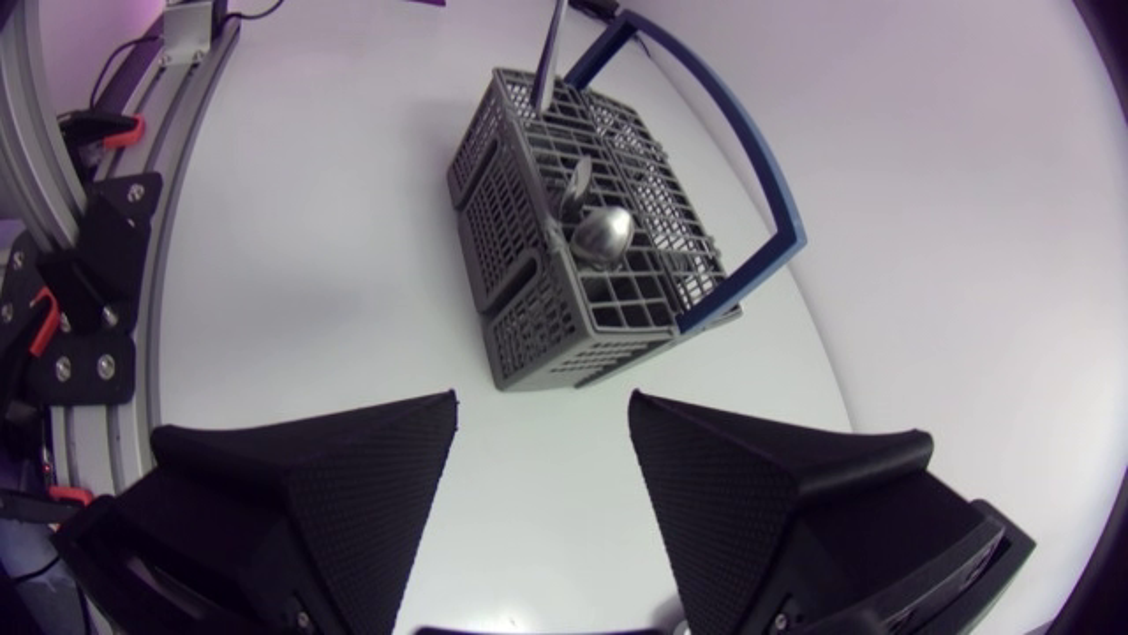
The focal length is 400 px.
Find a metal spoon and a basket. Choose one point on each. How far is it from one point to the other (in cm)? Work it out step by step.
Metal spoon: pixel (601, 237), depth ≈ 19.6 cm
Basket: pixel (582, 318), depth ≈ 18.9 cm
Offset across the image ≈ 4.1 cm
Depth offset = 19.6 - 18.9 = 0.7 cm
Total distance = √(offset across the image² + depth offset²) = √(4.1² + 0.7²) = 4.2 cm
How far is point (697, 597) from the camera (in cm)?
6.5
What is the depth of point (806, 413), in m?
0.483
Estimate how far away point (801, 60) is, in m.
0.579
